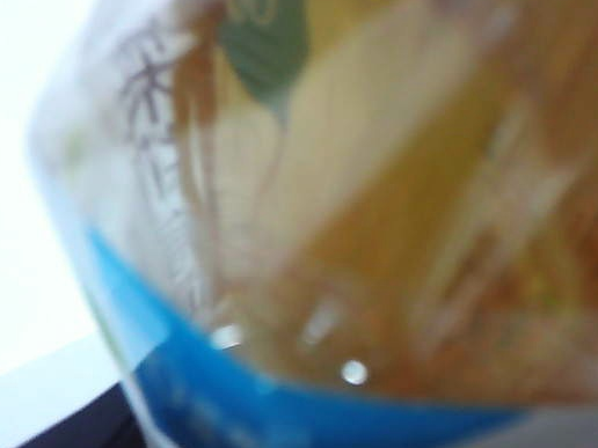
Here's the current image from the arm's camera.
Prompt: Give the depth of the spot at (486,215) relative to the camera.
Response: 238 millimetres.

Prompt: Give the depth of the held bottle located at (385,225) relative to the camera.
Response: 241 millimetres.

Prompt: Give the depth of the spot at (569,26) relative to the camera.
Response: 233 millimetres.

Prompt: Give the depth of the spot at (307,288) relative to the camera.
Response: 241 millimetres.

